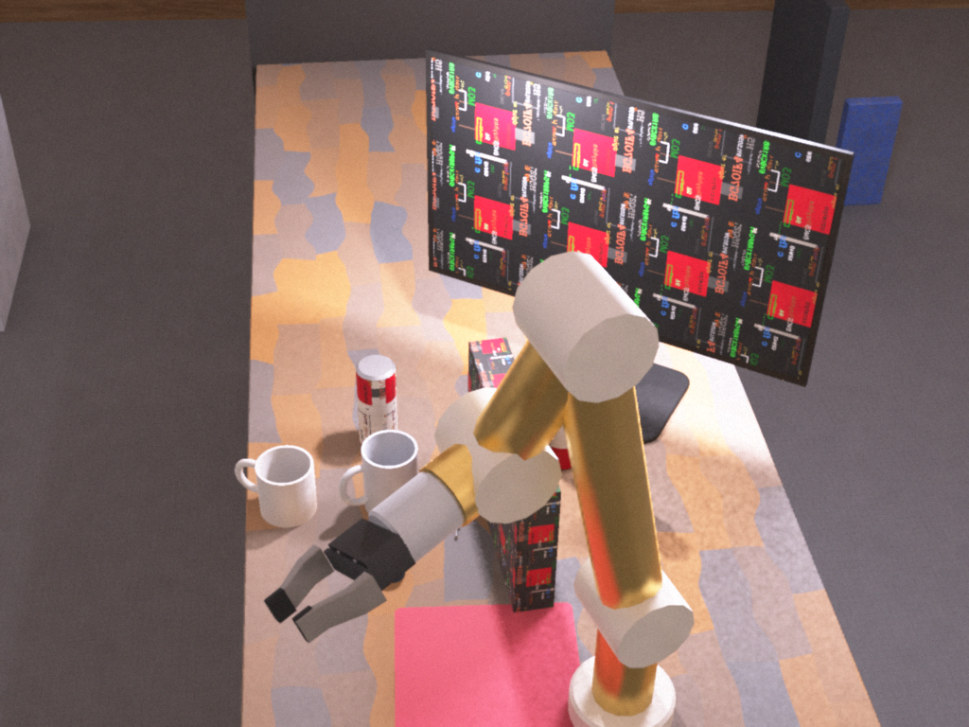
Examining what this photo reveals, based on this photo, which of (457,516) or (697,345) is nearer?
(457,516)

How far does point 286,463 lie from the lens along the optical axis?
1.824 metres

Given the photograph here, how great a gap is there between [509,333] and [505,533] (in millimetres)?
512

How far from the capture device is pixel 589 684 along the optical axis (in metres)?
1.564

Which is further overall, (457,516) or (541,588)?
(541,588)

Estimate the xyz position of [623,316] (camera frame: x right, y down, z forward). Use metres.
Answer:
(0.113, -0.038, 1.134)

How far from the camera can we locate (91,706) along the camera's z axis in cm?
253.7

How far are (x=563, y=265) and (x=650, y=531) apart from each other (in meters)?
0.316

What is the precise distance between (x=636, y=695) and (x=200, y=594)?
144.2 centimetres

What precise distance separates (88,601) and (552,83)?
1.538 m

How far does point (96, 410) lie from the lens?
3177 millimetres

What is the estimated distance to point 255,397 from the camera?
2000 millimetres

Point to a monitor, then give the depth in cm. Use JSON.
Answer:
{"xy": [642, 210], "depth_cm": 180.6}

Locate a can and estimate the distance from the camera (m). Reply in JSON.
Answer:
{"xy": [376, 396], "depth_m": 1.846}

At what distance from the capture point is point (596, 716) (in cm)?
153.1

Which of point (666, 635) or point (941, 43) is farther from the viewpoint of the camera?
point (941, 43)

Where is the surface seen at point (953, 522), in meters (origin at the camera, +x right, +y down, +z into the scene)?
(0.989, 0.334, 2.935)

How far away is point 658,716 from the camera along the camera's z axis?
5.027 ft

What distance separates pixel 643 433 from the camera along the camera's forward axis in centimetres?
193.6
